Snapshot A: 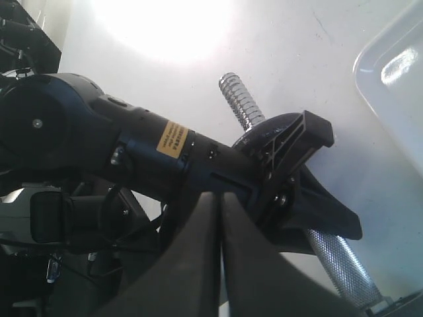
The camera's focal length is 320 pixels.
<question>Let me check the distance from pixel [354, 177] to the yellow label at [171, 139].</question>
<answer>About 7.0 inches, straight-line.</answer>
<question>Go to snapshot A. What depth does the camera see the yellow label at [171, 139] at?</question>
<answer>The camera is 8.4 inches from the yellow label at [171, 139].</answer>
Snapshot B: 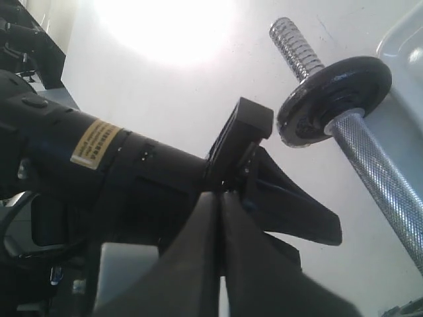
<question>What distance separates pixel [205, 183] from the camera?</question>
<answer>Roughly 7.3 inches from the viewpoint.</answer>
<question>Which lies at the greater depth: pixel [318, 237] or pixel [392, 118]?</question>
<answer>Probably pixel [392, 118].</answer>
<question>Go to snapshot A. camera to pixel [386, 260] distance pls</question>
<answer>The depth is 10.5 inches.</answer>
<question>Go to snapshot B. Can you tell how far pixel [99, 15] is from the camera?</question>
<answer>About 28.6 inches from the camera.</answer>
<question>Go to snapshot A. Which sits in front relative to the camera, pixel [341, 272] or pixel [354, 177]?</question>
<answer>pixel [341, 272]</answer>
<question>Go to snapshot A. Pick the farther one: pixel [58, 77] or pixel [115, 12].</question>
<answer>I think pixel [115, 12].</answer>
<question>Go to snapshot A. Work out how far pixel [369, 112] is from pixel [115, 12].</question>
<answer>About 22.7 inches apart.</answer>
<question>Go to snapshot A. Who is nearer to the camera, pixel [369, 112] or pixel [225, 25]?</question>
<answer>Pixel [369, 112] sits closer.</answer>
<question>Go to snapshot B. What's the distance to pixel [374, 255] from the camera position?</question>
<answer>Looks like 10.8 inches.</answer>
